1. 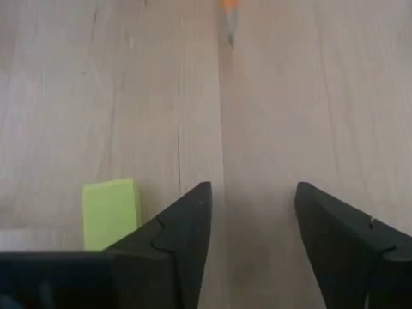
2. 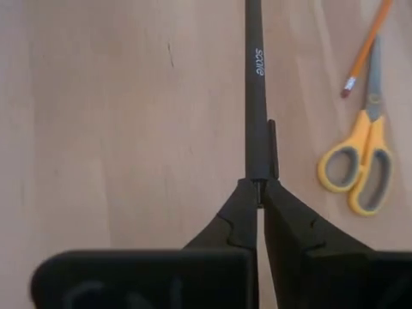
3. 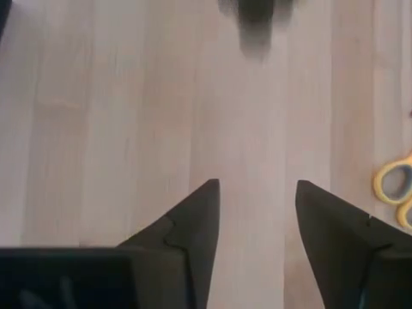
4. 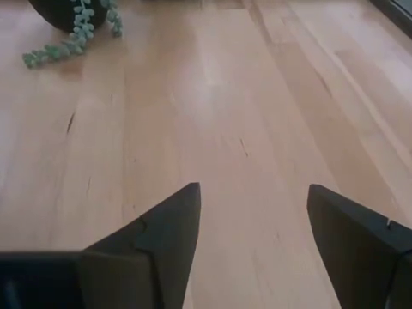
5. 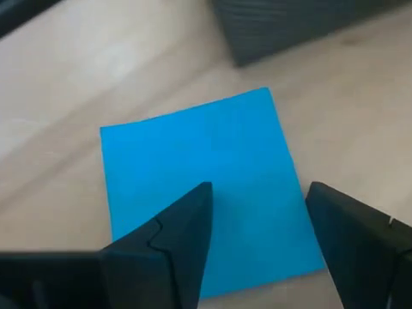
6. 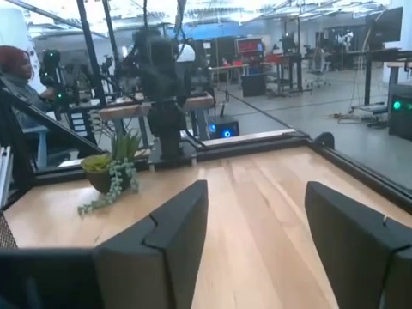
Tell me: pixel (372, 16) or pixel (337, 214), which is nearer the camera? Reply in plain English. Comparing pixel (372, 16) with pixel (337, 214), the nearer to the camera is pixel (337, 214).
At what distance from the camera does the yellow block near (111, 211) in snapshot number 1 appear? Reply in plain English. The yellow block near (111, 211) in snapshot number 1 has a depth from the camera of 0.104 m.
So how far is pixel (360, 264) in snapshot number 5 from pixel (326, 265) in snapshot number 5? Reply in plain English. The distance from pixel (360, 264) in snapshot number 5 to pixel (326, 265) in snapshot number 5 is 0.031 m.
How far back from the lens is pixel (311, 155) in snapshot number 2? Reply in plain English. Pixel (311, 155) in snapshot number 2 lies at roughly 0.256 m from the camera.
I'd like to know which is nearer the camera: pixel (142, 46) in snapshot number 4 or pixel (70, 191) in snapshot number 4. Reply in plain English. Looking at pixel (142, 46) in snapshot number 4 and pixel (70, 191) in snapshot number 4, what sits nearer the lens is pixel (70, 191) in snapshot number 4.
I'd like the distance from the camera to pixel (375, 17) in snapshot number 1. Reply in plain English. Measured from the camera, pixel (375, 17) in snapshot number 1 is 0.116 m away.
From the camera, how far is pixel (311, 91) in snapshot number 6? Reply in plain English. Pixel (311, 91) in snapshot number 6 has a depth from the camera of 4.568 m.
